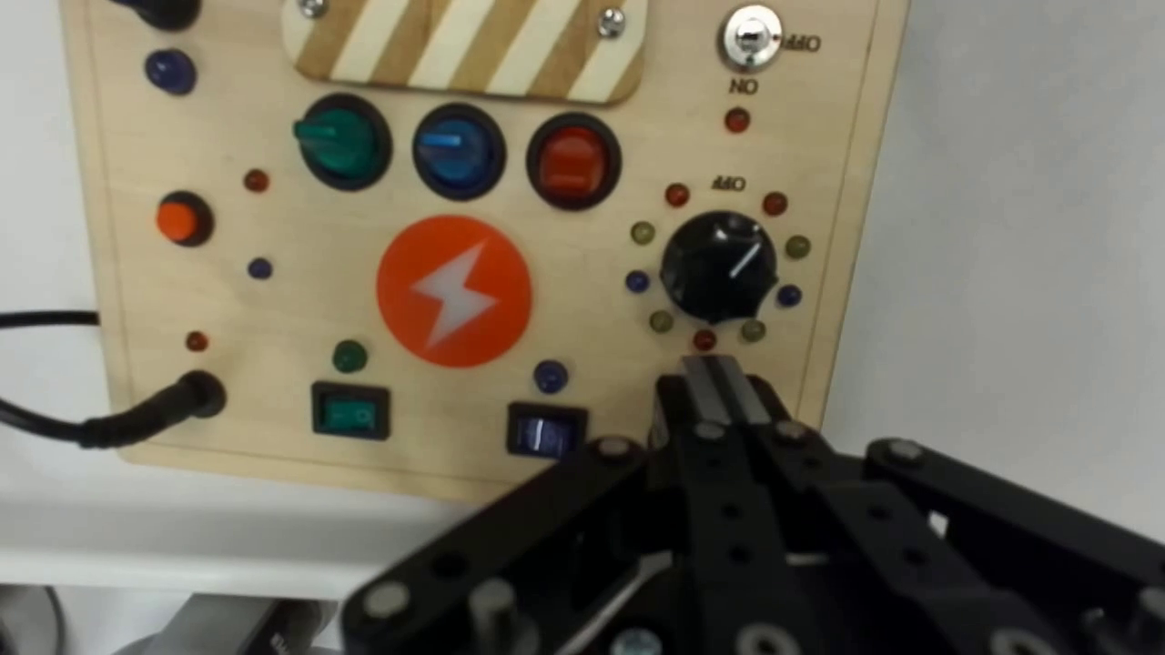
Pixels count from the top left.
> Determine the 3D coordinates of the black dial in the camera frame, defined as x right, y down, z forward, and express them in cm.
(3.1, -1.4, 15.3)
